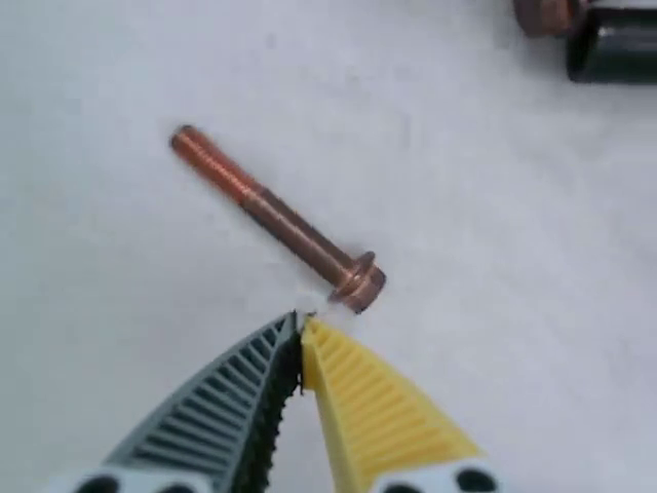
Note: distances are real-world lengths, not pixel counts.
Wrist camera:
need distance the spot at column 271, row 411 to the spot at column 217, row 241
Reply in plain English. Around 2.7 inches.
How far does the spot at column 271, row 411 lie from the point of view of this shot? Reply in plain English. That's 3.9 inches.
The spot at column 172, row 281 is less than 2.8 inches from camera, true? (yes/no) no
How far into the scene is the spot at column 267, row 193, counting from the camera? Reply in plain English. Its depth is about 5.6 inches.
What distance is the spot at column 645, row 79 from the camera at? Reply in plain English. Around 4.5 inches.
